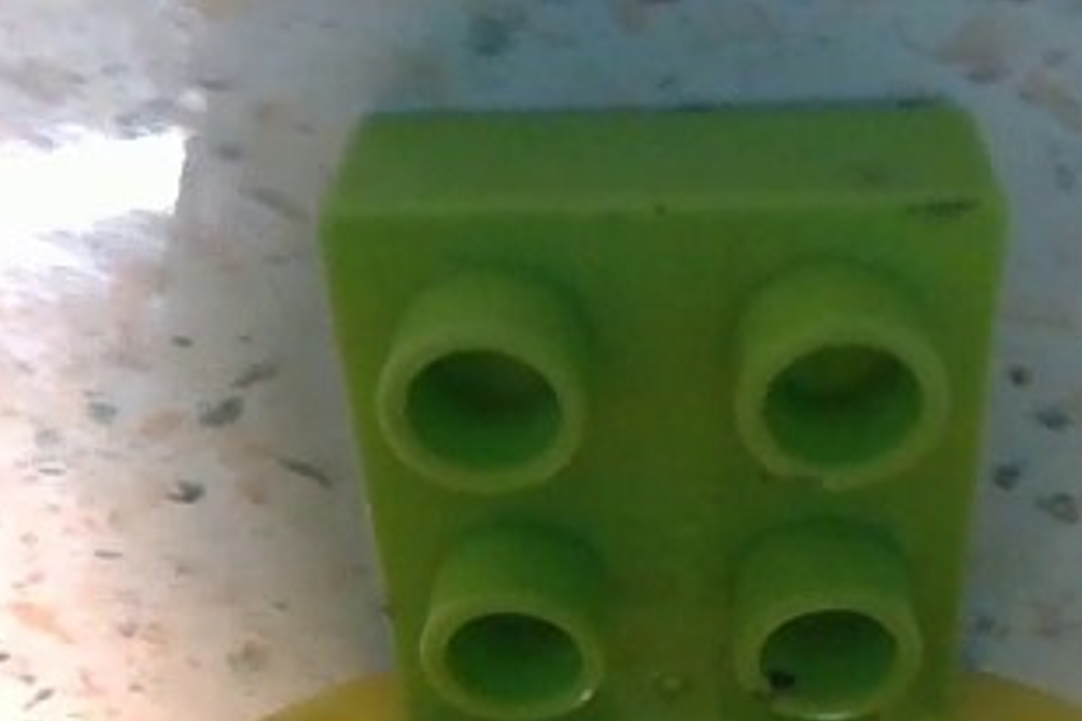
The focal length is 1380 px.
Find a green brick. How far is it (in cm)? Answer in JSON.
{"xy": [667, 355], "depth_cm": 6.6}
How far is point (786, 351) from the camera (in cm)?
6.2
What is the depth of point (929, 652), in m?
0.078
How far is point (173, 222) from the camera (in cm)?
7.3
